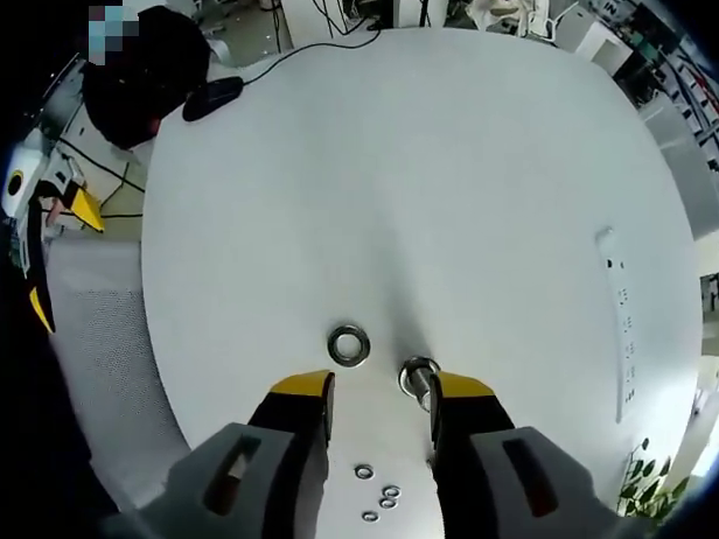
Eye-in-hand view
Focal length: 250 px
### Give the depth of the big bolt at (x=416, y=378) relative to the camera. Reply in plain English.
Looking through the camera, the big bolt at (x=416, y=378) is about 181 mm away.

### Estimate the camera's range to the spot at pixel (x=174, y=243). Reply in plain English.
From where the picture was taken, the spot at pixel (x=174, y=243) is about 233 mm away.

### What depth would a depth sensor at the camera report for the spot at pixel (x=251, y=77)? Reply in plain English.
Measured from the camera, the spot at pixel (x=251, y=77) is 270 mm away.

### From the camera, how far is the spot at pixel (x=183, y=245)? Reply in plain English.
Seen from the camera, the spot at pixel (x=183, y=245) lies at a depth of 231 mm.

